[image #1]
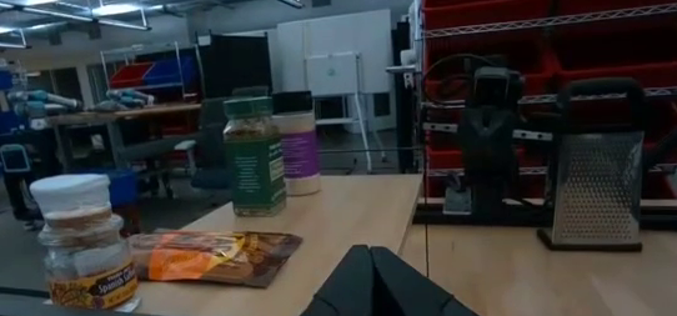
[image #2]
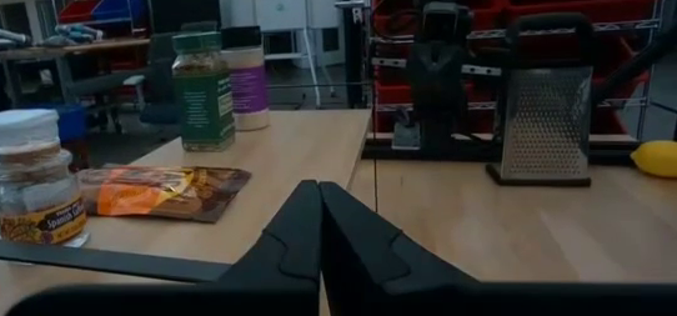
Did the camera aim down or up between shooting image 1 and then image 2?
Down.
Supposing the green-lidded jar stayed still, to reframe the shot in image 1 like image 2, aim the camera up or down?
Down.
